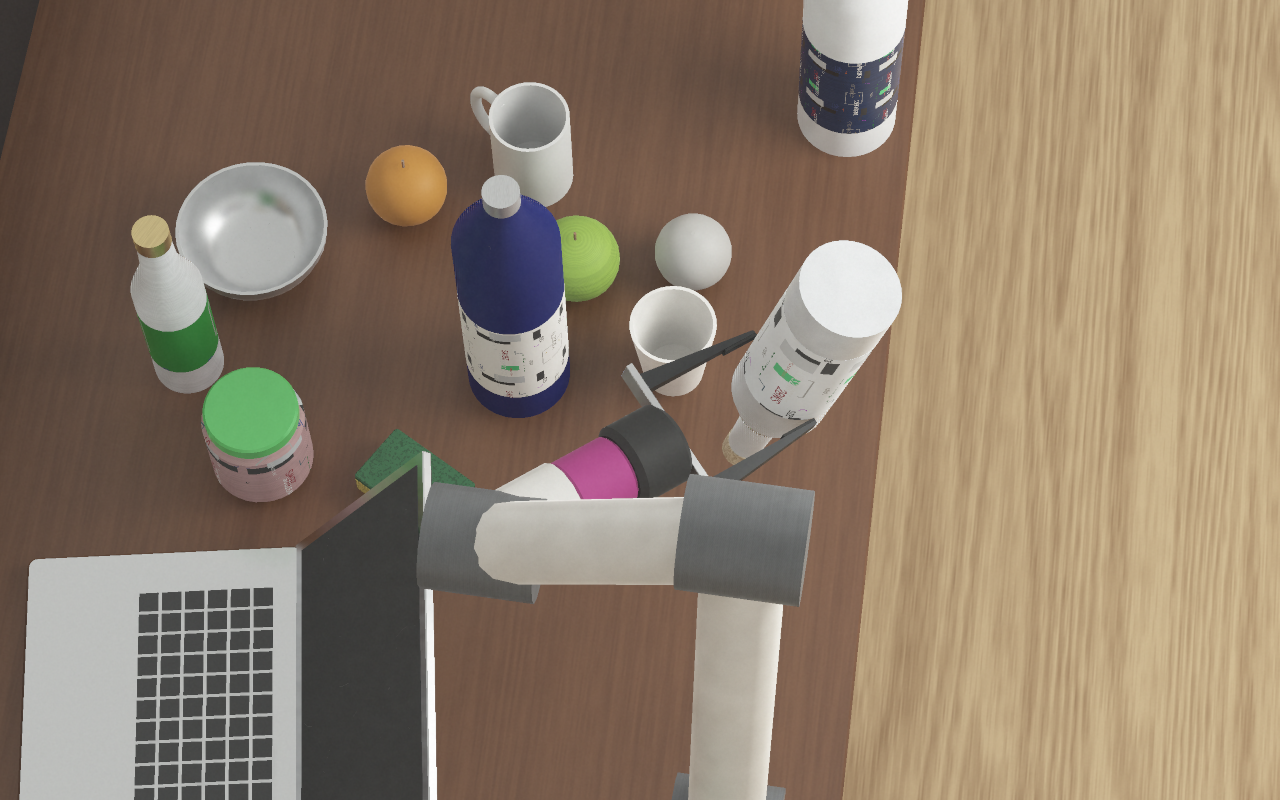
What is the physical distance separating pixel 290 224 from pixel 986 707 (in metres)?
1.006

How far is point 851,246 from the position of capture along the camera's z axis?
91.73 inches

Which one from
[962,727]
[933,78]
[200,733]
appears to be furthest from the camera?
[933,78]

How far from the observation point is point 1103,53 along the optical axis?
380.9 cm

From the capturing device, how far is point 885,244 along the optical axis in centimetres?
286.8

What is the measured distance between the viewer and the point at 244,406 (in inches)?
106.19

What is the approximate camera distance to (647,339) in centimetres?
279.6

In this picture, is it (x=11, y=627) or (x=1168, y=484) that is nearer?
(x=11, y=627)

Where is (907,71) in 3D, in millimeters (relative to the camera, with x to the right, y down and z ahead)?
(241, -296, 2947)

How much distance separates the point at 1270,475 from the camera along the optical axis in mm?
3566

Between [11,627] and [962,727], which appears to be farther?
[962,727]

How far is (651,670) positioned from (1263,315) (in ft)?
4.010

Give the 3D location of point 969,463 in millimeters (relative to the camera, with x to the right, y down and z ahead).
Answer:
(360, 69, 3577)

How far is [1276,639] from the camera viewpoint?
348.0cm

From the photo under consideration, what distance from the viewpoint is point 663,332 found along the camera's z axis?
2806mm

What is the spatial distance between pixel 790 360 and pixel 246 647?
0.593m

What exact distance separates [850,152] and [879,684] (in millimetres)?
770
